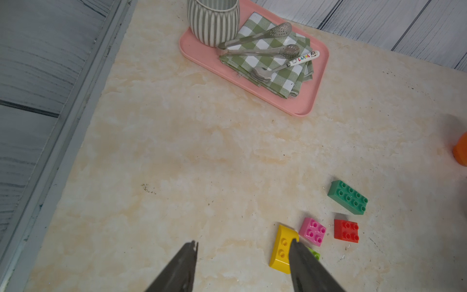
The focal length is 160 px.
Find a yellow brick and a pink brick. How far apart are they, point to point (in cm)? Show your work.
Yellow brick: at (286, 234), depth ≈ 26.3 cm
Pink brick: at (312, 230), depth ≈ 27.0 cm
Gap in the image plane ≈ 4.5 cm
Depth gap = 27.0 − 26.3 = 0.7 cm
Total distance = √(gap in the image plane² + depth gap²) = √(4.5² + 0.7²) = 4.6 cm
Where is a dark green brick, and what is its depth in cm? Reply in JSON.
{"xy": [343, 194], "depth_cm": 29.1}
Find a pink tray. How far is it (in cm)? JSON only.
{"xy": [202, 54], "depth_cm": 33.2}
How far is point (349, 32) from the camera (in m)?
0.426
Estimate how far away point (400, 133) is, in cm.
37.7
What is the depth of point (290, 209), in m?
0.288
